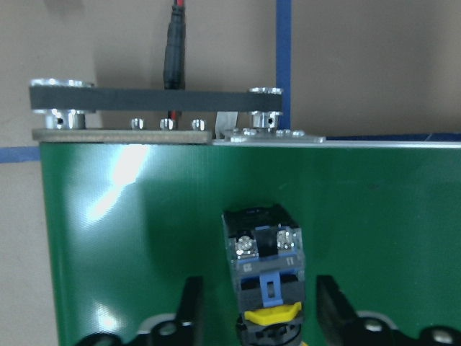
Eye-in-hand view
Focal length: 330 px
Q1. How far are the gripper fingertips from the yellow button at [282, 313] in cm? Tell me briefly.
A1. Estimated at 2.1 cm.

